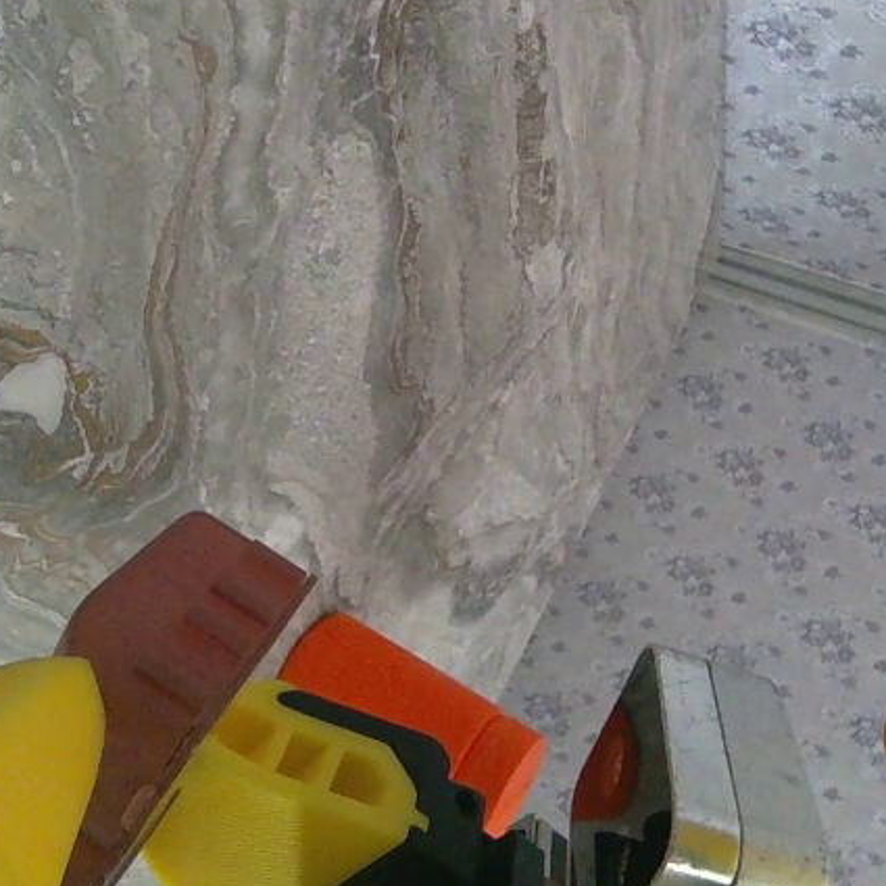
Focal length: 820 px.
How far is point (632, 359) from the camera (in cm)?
66.2
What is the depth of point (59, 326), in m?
0.195
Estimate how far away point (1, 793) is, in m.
0.075
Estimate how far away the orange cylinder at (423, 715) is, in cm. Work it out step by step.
Real size ≈ 11.4 cm
Opposite edges: (308, 629), (526, 791)
Size in the image = sqrt((526 - 308)^2 + (791 - 629)^2) = 272 px
Depth = focal length * real size / size in the image = 820 * 11.4 / 272 = 34.4 cm
